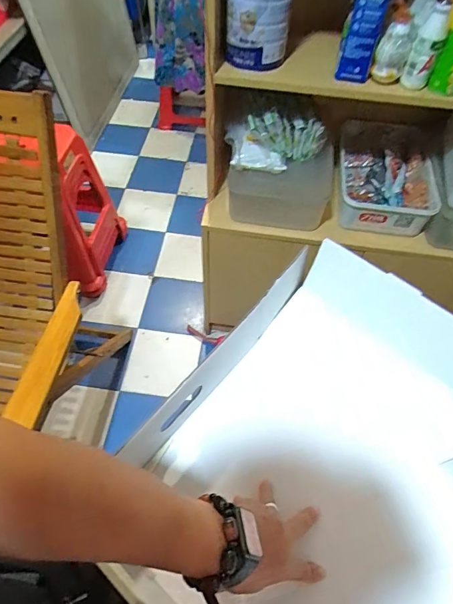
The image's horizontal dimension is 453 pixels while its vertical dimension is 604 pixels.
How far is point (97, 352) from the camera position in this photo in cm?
111.6

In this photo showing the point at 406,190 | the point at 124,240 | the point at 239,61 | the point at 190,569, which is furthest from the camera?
the point at 124,240

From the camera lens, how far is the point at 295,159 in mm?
982

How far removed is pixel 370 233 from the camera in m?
1.015

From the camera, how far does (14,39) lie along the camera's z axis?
1385 millimetres

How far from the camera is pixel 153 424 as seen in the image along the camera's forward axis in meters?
0.439

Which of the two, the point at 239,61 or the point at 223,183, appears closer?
the point at 239,61

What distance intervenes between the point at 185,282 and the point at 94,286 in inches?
13.70

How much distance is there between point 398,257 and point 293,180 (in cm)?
35.4

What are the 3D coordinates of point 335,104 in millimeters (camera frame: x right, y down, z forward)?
(301, -546, 1102)

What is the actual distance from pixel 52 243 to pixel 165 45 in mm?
1280

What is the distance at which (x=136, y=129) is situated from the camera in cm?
200.5

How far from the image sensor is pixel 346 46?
0.743 m

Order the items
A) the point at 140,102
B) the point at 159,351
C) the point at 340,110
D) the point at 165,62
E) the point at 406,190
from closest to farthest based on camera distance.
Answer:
the point at 406,190, the point at 340,110, the point at 159,351, the point at 165,62, the point at 140,102

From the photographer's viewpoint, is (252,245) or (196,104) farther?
(196,104)

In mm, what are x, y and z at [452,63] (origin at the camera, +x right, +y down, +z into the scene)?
(414, -436, 734)

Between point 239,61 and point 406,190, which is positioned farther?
point 406,190

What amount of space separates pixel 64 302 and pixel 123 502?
796mm

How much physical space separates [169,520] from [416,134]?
1.145 meters

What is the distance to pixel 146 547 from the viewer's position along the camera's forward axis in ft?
0.924

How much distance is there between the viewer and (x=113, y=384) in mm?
1348

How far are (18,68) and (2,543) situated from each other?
1.732 m

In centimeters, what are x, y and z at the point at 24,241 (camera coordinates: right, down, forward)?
(-49.6, -14.7, 97.1)
